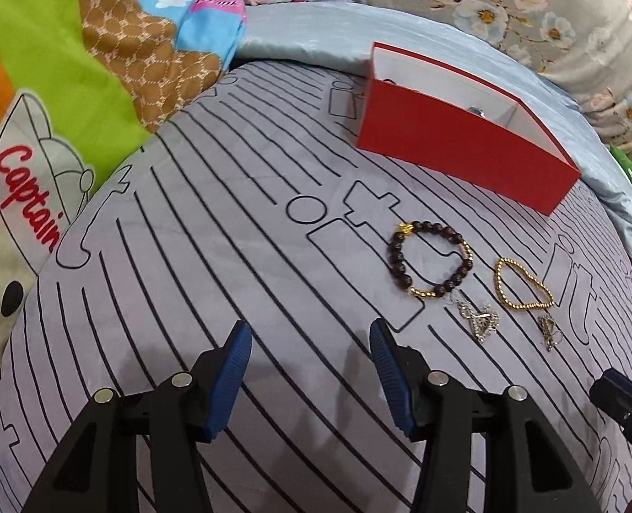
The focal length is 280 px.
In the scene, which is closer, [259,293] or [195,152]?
[259,293]

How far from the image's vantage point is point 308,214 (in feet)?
0.565

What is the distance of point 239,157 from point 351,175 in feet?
0.279

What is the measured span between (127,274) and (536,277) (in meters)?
0.283

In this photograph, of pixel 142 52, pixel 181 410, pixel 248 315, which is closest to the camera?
pixel 181 410

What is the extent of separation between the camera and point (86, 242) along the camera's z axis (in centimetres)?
13.6

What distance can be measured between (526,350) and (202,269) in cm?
20.7

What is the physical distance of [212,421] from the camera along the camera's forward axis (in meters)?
0.064

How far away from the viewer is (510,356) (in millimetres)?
136

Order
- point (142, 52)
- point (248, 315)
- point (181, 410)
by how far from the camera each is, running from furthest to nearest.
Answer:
point (142, 52) > point (248, 315) > point (181, 410)

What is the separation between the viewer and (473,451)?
0.340ft

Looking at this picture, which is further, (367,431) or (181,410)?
(367,431)

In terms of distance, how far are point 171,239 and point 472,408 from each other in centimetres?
16.4

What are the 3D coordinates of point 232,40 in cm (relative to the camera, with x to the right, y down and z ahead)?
(-11.5, -30.3, 29.5)

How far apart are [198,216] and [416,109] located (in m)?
0.173

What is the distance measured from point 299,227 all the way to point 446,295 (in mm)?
98

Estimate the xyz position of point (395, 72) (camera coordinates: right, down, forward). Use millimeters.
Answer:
(105, -239, 300)

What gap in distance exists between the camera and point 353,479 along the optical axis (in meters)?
0.095

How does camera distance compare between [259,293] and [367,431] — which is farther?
[259,293]

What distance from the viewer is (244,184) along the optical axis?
17.9cm

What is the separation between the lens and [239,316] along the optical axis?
13.1 cm

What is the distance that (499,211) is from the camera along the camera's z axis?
0.206 m

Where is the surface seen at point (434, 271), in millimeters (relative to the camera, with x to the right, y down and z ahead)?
(73, 9, 163)
